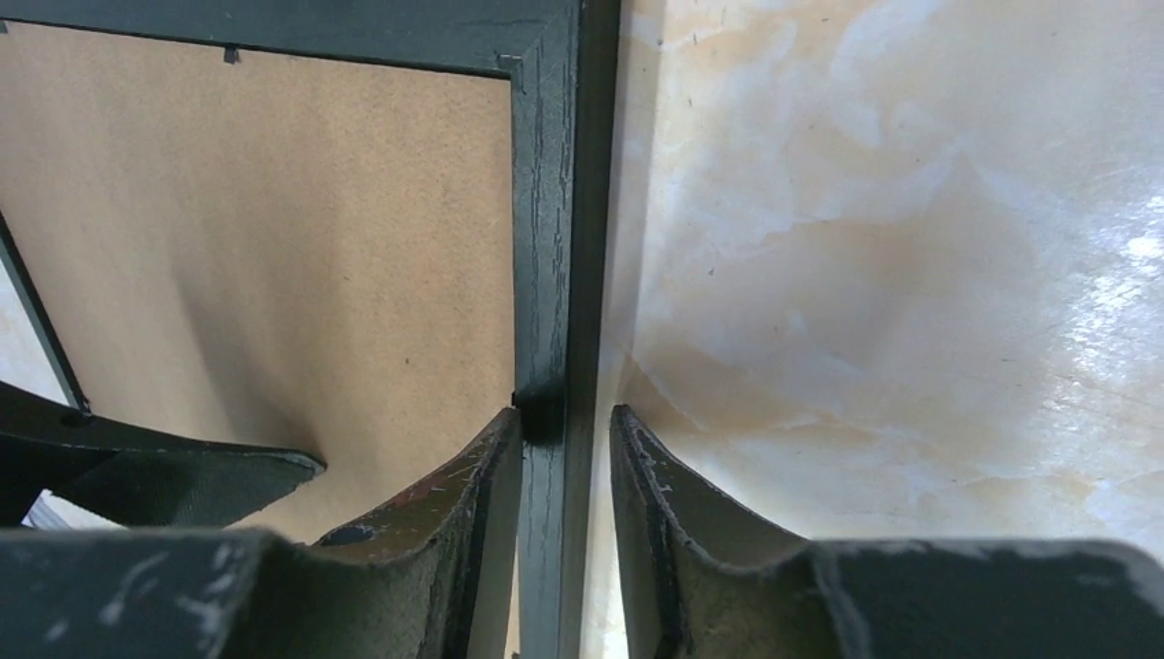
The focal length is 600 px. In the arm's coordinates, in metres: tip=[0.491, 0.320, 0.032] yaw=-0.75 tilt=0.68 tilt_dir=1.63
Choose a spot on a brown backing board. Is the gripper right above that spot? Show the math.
Brown backing board: pixel (255, 205)
Going straight down, the gripper lands at: (566, 415)
Offset right in the picture ≈ -0.110 m
Offset up in the picture ≈ 0.041 m
Picture right, in the arm's axes = (cos(yaw), sin(yaw)) = (cos(-0.75), sin(-0.75)) = (0.732, -0.682)
Picture up, in the arm's axes = (-sin(yaw), cos(yaw)) = (0.682, 0.732)
Move = offset right × picture right + offset up × picture up = -0.110 × (0.732, -0.682) + 0.041 × (0.682, 0.732) = (-0.053, 0.105) m
Goal = tip + move = (0.491, 0.320) + (-0.053, 0.105) = (0.438, 0.425) m
Distance to move = √((-0.053)² + 0.105²) = 0.118 m
Lined up (within 0.02 m)? 0.118 ≥ 0.02, so no
